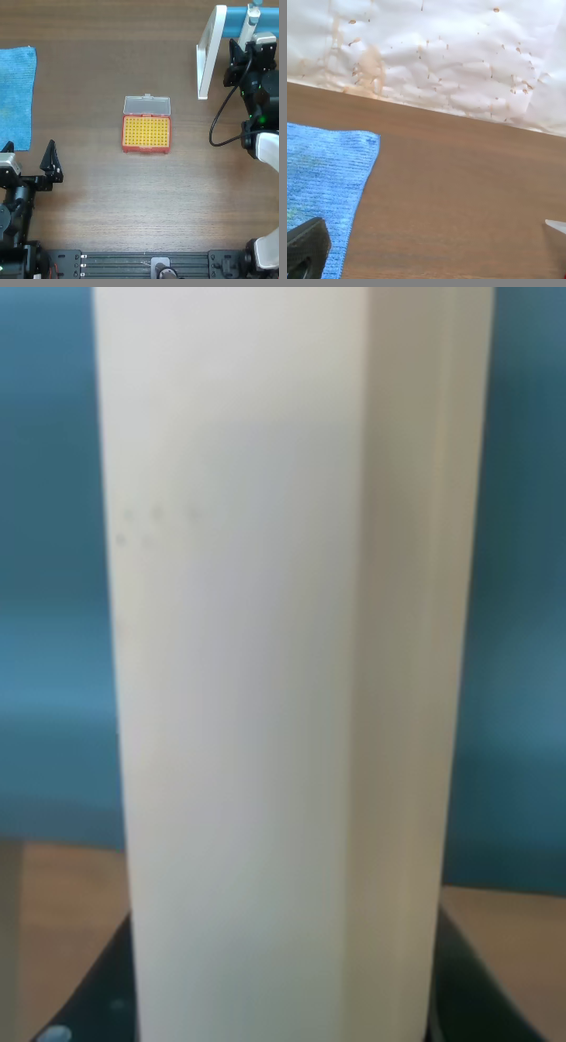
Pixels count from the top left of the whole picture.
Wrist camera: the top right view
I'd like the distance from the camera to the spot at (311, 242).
93 millimetres
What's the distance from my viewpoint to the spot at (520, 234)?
331 millimetres
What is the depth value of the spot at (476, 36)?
558 millimetres
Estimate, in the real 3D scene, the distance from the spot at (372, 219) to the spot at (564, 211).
300 millimetres
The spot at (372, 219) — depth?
309 millimetres
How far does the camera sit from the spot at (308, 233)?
91 millimetres
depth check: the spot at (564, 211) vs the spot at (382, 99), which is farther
the spot at (382, 99)
